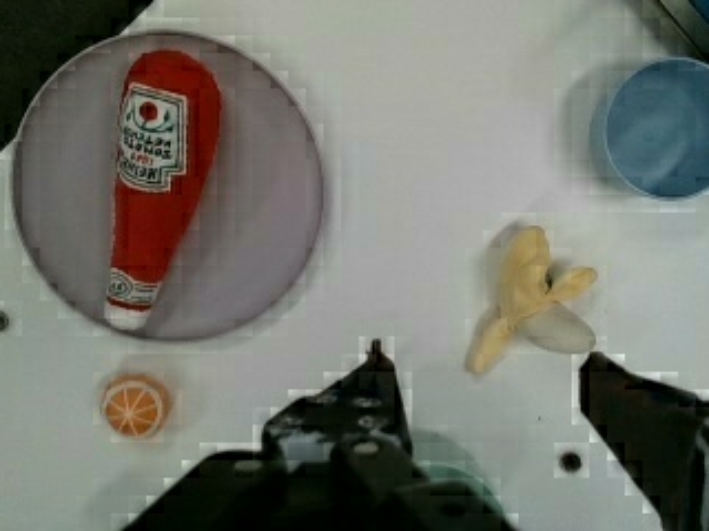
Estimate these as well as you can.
Compute the norm of the vector from the surface at (189, 140) to the surface at (134, 149).
0.040 m

Estimate the camera's range to the Banana.
0.552 m

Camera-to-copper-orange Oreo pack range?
I don't see the copper-orange Oreo pack anywhere in the frame.

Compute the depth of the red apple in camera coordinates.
I don't see any red apple in this image.

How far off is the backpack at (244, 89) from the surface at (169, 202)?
I don't see a backpack.

